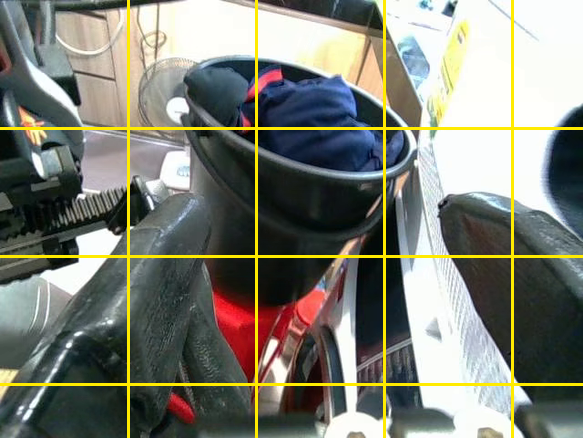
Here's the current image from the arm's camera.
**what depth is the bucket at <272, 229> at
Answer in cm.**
39.7

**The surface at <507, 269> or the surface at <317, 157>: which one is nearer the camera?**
surface at <507, 269>

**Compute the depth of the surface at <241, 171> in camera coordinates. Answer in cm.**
37.5

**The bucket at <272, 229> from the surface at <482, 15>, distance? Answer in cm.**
26.1

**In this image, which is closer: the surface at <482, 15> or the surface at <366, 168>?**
surface at <482, 15>

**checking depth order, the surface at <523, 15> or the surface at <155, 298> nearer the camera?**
surface at <155, 298>

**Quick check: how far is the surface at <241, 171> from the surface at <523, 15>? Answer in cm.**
25.7

